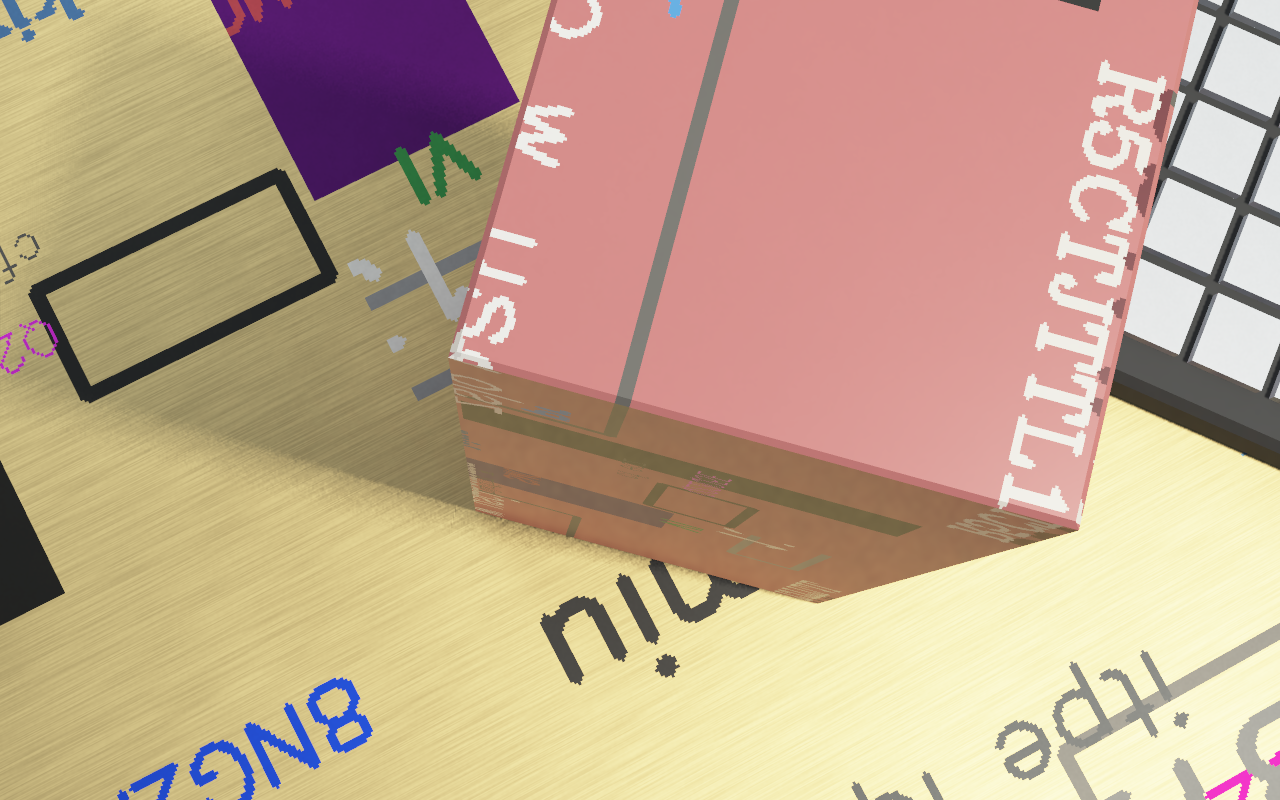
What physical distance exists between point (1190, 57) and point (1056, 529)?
21.9cm

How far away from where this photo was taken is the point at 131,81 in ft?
1.336

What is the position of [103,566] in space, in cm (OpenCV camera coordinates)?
(-11.2, 3.5, 39.1)

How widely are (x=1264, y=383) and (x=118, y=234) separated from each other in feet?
0.809

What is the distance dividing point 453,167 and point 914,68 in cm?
20.1

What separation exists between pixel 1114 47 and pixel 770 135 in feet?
0.142

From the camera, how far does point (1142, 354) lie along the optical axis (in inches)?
15.71

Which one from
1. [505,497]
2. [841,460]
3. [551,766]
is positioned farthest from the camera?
[551,766]

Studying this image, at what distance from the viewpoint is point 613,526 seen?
35.3 centimetres

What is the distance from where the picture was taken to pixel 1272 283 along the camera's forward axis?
1.313ft

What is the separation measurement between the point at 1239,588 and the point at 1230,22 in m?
0.124

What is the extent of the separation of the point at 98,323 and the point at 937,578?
7.35 inches

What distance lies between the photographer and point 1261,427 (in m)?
0.398

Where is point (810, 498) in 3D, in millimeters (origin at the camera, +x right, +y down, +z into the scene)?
(23, 13, 248)

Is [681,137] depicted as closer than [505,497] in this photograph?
Yes

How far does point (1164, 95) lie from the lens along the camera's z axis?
0.224m

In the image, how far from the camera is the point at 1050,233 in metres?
0.221

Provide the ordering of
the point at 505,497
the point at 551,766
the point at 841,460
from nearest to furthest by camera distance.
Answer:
the point at 841,460 → the point at 505,497 → the point at 551,766

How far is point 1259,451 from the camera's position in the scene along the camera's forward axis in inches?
15.92

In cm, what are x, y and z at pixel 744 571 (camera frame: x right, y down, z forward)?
(2.1, 3.4, 37.1)

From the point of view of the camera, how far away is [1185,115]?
40.8 centimetres

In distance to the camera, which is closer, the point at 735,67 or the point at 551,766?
the point at 735,67

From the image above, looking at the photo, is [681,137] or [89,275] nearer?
[681,137]
